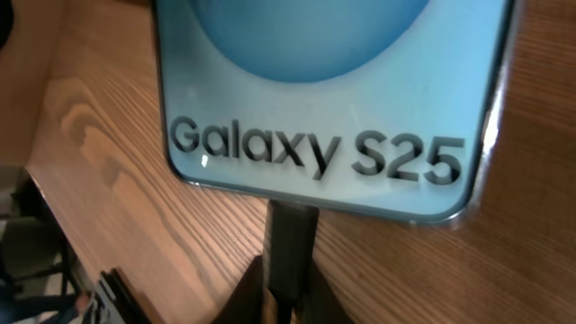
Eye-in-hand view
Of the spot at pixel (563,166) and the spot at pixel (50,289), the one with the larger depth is the spot at pixel (50,289).
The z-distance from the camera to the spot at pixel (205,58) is 6.3cm.
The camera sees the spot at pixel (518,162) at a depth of 16.2cm.
